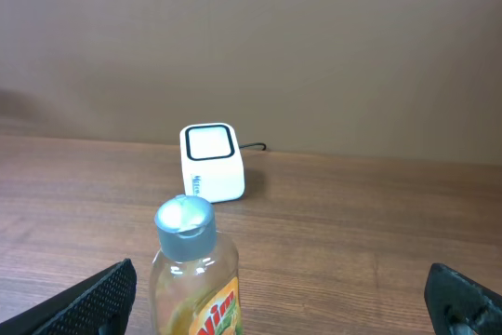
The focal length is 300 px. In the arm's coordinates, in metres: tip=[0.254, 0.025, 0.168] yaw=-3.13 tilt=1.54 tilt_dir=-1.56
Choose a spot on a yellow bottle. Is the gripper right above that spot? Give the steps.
Yellow bottle: pixel (193, 280)
Spot straight below the gripper: below the image
Gap right in the image ≈ -0.045 m
Gap up in the image ≈ 0.049 m
Image right, in the arm's axes = (cos(yaw), sin(yaw)) = (cos(-3.13), sin(-3.13)) = (-1.000, -0.012)
Image up, in the arm's axes = (-sin(yaw), cos(yaw)) = (0.012, -1.000)
Move = gap right · image right + gap up · image up = -0.045 · (-1.000, -0.012) + 0.049 · (0.012, -1.000) = (0.046, -0.048) m
Target = tip + move = (0.254, 0.025) + (0.046, -0.048) = (0.300, -0.023) m
Distance to move = √(0.046² + (-0.048)²) = 0.066 m
Lined up (within 0.02 m)? 0.066 ≥ 0.02, so no
